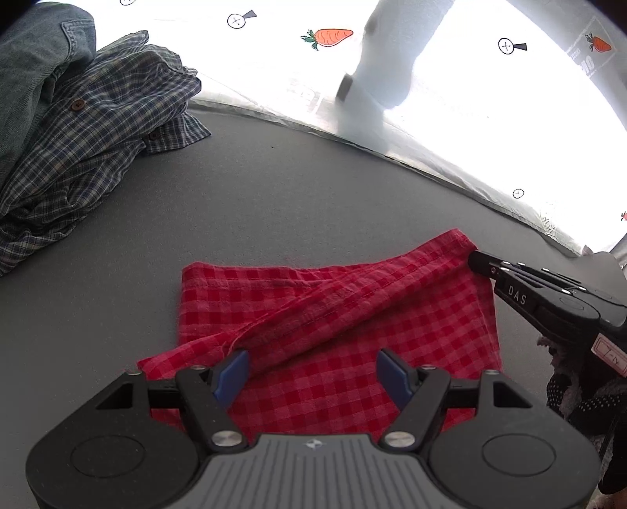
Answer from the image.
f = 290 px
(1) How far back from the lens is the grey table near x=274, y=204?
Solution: around 28.4 cm
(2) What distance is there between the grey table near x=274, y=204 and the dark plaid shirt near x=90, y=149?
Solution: around 18.5 cm
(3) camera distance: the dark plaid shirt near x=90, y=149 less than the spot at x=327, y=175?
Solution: yes
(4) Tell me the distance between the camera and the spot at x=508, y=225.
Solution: around 47.1 cm
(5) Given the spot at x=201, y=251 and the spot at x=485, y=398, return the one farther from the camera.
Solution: the spot at x=201, y=251
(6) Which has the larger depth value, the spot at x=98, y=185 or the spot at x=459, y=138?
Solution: the spot at x=459, y=138
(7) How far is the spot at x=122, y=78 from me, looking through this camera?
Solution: around 16.8 cm
